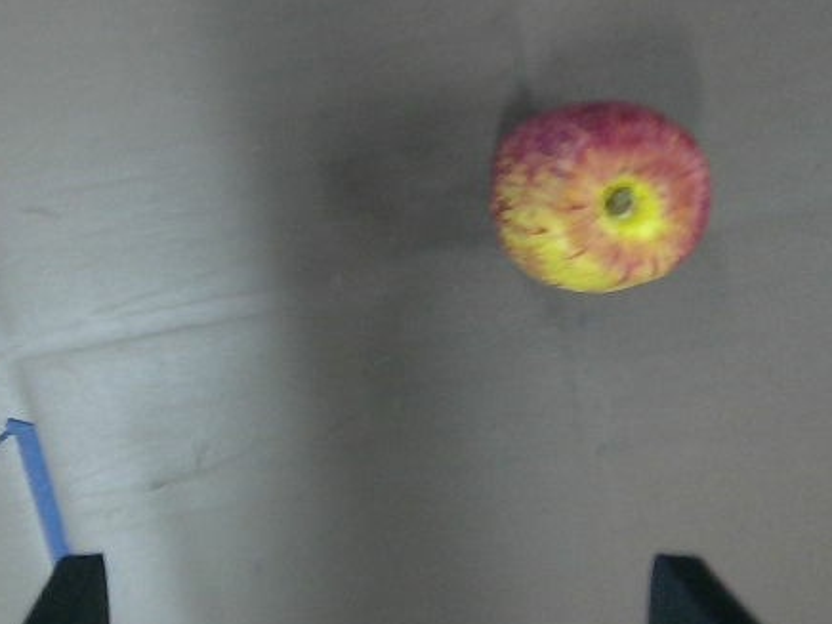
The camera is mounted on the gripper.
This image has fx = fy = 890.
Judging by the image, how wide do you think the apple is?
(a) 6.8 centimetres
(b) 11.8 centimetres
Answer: a
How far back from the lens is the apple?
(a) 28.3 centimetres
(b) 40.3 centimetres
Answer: a
